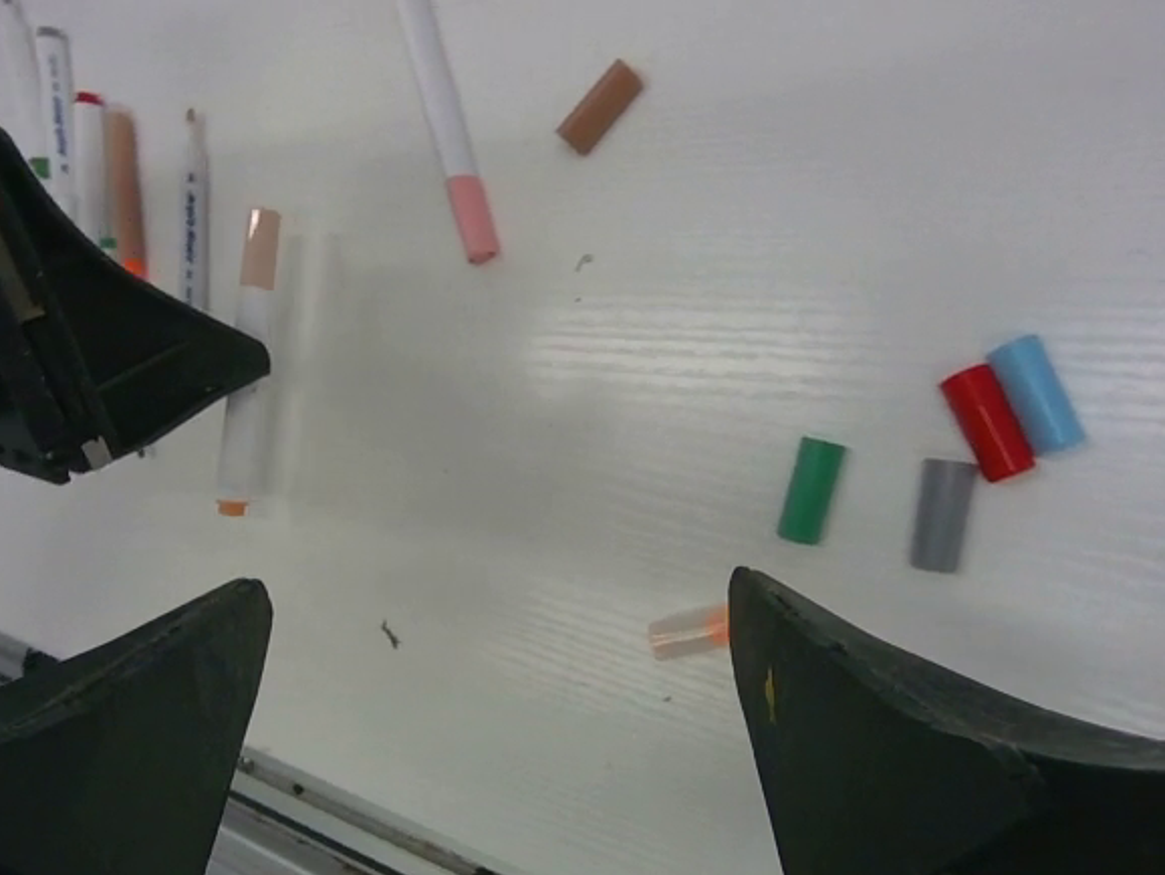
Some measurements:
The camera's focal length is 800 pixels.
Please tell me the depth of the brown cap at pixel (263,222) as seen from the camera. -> 325 mm.
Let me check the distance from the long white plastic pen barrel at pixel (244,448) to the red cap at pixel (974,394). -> 264 mm.
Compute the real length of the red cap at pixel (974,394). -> 29 mm.
